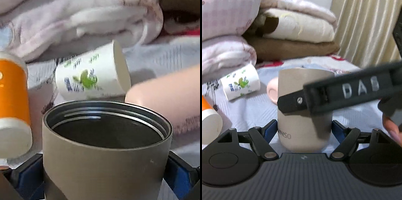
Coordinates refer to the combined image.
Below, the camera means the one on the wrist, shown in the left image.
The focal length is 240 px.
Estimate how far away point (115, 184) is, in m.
0.11
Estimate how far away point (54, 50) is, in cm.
39.1
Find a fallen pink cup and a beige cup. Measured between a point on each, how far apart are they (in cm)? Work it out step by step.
Fallen pink cup: pixel (183, 98), depth ≈ 20.7 cm
Beige cup: pixel (106, 153), depth ≈ 10.3 cm
Gap across the image ≈ 7.4 cm
Depth gap = 20.7 - 10.3 = 10.4 cm
Distance = √(gap across the image² + depth gap²) = √(7.4² + 10.4²) = 12.8 cm
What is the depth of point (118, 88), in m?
0.27
